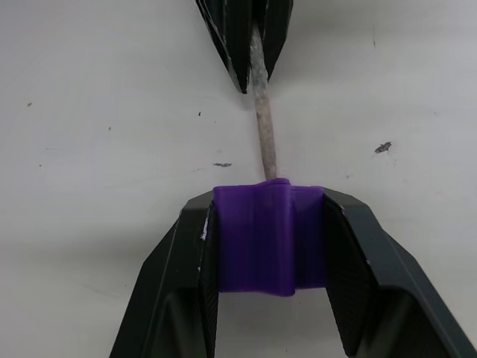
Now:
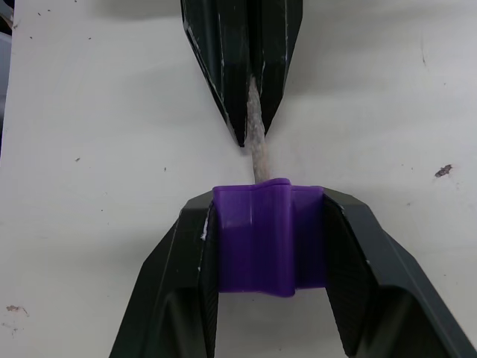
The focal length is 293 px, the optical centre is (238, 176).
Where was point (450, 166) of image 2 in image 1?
[390, 144]
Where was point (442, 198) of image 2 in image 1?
[380, 173]
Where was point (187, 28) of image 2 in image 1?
out of view
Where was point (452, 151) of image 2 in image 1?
[393, 130]
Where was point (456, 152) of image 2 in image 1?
[397, 132]
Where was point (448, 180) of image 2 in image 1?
[387, 158]
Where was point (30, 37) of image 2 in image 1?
out of view
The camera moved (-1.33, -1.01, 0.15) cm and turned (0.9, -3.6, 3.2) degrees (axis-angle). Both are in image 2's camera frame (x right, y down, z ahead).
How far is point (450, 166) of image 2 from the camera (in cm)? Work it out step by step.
Same point in image 1: (390, 144)
Lens distortion: small
Corrected for the turn = (390, 144) rotated by (-0.9, 3.6, -3.2) degrees = (412, 138)
Parallax in x = 412 - 450 = -38 px
Pixels from centre = 412 - 238 = 174 px
Depth = (focal length * move right - pixels from centre * move ahead) / parallax = (293 * (-1.33) - 174 * 0.15) / (-38) = (-389.69 - 26.1) / (-38) = -415.79 / (-38) = 10.9 cm
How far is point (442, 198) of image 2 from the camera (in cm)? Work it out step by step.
Same point in image 1: (380, 173)
Lens distortion: small
Corrected for the turn = (380, 173) rotated by (-0.9, 3.6, -3.2) degrees = (403, 169)
Parallax in x = 403 - 442 = -39 px
Pixels from centre = 403 - 238 = 165 px
Depth = (focal length * move right - pixels from centre * move ahead) / parallax = (293 * (-1.33) - 165 * 0.15) / (-39) = (-389.69 - 24.75) / (-39) = -414.44 / (-39) = 10.6 cm
